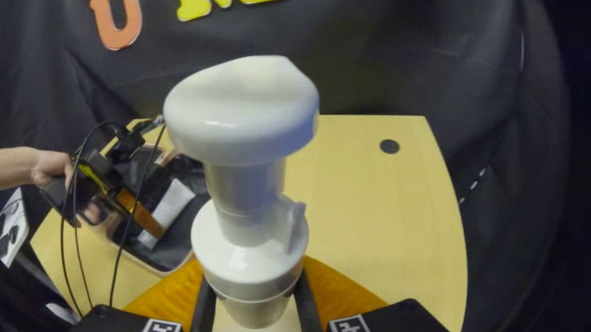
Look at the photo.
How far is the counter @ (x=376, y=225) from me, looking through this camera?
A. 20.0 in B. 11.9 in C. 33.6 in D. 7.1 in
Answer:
A
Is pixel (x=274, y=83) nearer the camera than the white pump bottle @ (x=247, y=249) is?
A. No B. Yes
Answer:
B
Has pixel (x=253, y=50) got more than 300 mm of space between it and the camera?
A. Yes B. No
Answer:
A
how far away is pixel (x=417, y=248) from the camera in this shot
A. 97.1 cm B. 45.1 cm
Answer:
B
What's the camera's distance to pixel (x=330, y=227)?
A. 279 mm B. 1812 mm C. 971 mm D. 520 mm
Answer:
D
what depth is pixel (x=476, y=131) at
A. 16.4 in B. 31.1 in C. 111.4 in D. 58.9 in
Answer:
B
